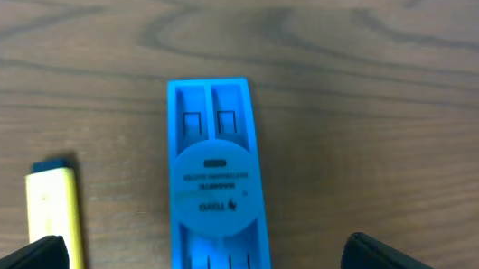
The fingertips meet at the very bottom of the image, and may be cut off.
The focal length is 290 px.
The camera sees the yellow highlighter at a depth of 17.4 cm.
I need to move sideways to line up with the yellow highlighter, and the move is 9.0 cm to the left.
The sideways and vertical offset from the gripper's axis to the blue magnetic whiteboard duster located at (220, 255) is 1.0 cm to the right and 4.7 cm down.
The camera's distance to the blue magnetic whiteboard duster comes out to 15.8 cm.
